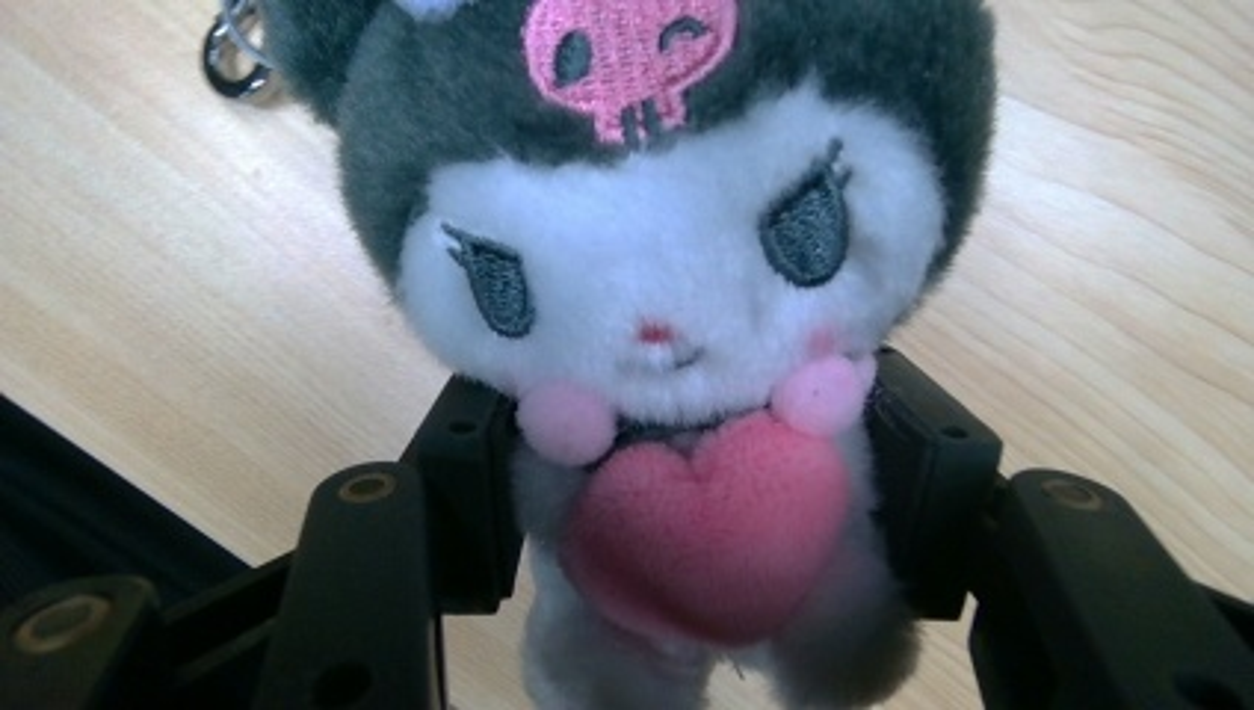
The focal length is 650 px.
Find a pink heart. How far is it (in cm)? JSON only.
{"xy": [699, 539], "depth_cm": 6.4}
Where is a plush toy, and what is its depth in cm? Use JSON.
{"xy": [663, 178], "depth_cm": 5.6}
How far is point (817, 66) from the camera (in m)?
0.055
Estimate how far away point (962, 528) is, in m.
0.075
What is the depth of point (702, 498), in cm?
6.5
